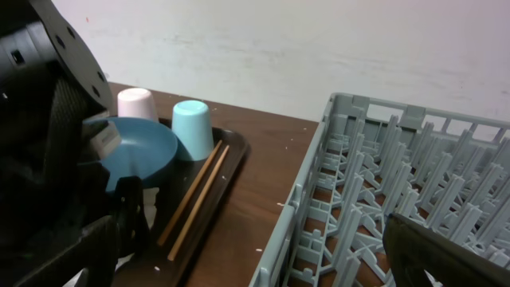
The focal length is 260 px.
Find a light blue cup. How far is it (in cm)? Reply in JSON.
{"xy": [192, 127], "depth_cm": 40.7}
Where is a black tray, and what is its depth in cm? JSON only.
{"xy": [149, 270], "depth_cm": 25.7}
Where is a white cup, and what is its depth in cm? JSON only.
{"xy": [135, 99], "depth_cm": 44.0}
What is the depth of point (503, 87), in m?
0.473
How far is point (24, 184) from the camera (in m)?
0.146
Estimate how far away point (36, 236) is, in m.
0.163
